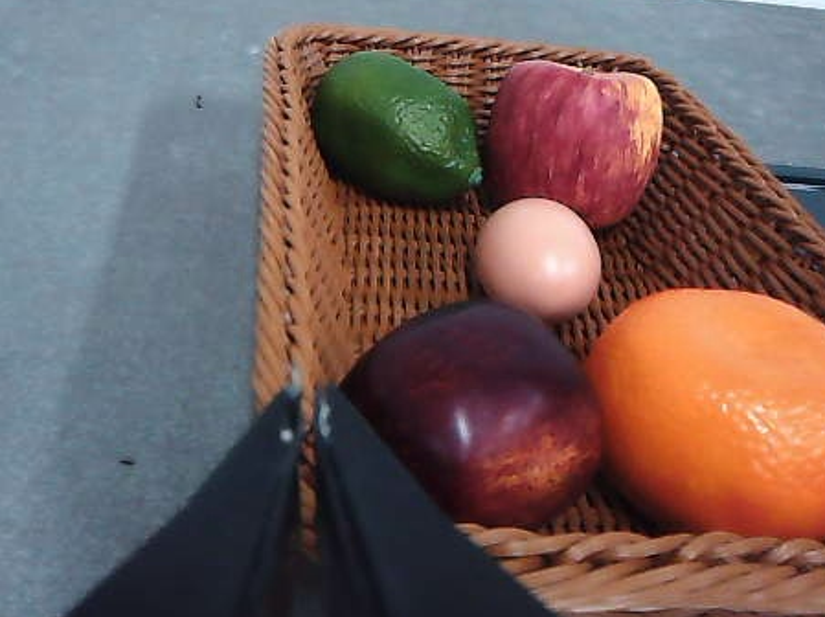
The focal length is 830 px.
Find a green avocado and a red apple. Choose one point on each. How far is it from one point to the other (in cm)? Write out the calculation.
Green avocado: pixel (397, 127), depth ≈ 34.7 cm
Red apple: pixel (577, 136), depth ≈ 33.1 cm
Difference in the image plane ≈ 7.0 cm
Depth difference = 34.7 - 33.1 = 1.6 cm
Straight-line distance = √(difference in the image plane² + depth difference²) = √(7.0² + 1.6²) = 7.2 cm
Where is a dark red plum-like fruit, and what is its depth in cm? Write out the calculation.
Location: (485, 408)
Edges: (413, 321), (566, 504)
Size in pixels = √((566 - 413)² + (504 - 321)²) = 239 px
Physical size ≈ 5.7 cm
Distance = focal length × physical size / size in pixels = 830 × 5.7 / 239 = 19.8 cm
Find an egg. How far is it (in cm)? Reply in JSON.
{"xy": [541, 258], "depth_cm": 28.7}
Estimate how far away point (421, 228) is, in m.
0.363
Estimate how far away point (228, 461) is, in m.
0.101
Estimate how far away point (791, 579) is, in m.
0.170
